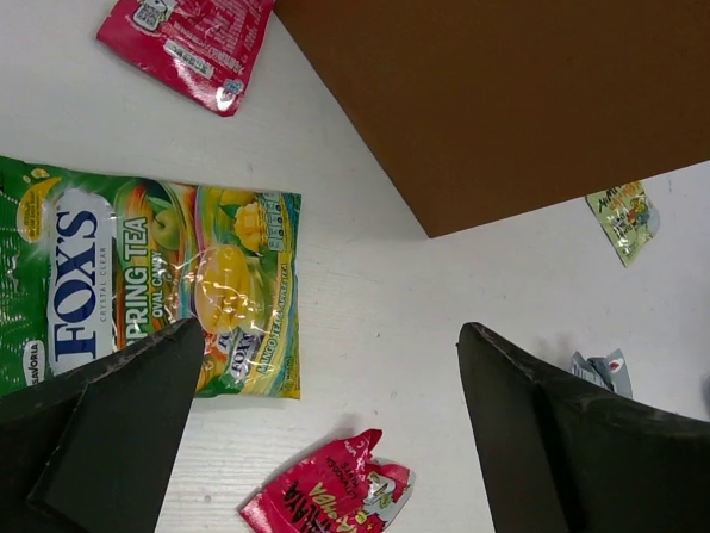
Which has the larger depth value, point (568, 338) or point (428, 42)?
point (568, 338)
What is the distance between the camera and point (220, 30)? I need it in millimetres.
304 millimetres
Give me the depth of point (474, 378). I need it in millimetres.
130 millimetres
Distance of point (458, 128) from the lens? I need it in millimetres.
296 millimetres
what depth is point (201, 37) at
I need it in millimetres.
297 millimetres
